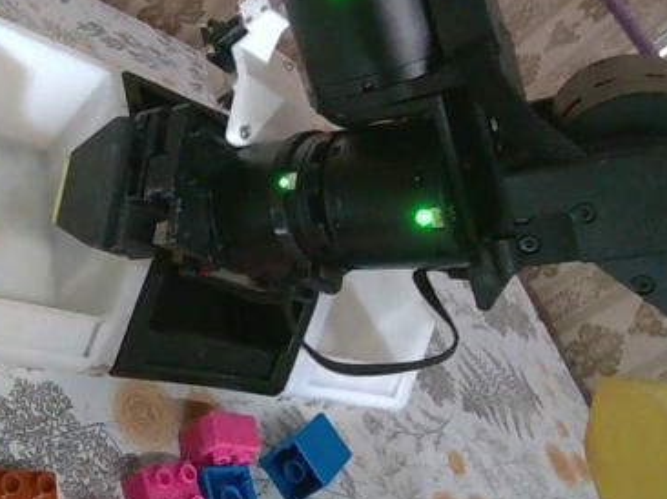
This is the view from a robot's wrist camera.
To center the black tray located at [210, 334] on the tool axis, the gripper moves 2.1 cm to the left and 18.4 cm down.
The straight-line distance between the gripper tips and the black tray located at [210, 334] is 30.3 cm.
